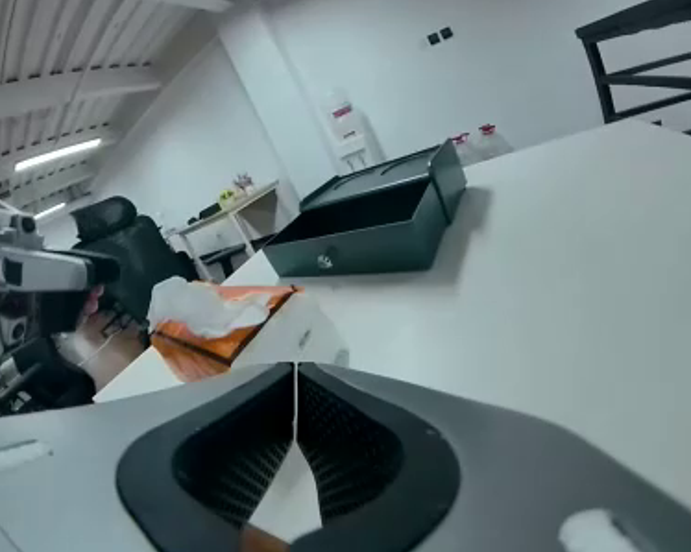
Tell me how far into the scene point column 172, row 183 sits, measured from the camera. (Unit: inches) I'd estimate 116.7 in.
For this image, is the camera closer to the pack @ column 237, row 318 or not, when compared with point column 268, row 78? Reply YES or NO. YES
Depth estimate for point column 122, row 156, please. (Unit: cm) The depth is 295.9 cm.
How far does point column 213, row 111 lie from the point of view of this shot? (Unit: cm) Roughly 236.3 cm from the viewpoint.
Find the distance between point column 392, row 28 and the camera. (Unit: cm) Roughly 167.7 cm from the viewpoint.
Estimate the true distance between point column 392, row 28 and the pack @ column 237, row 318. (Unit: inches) 98.0 in or so.
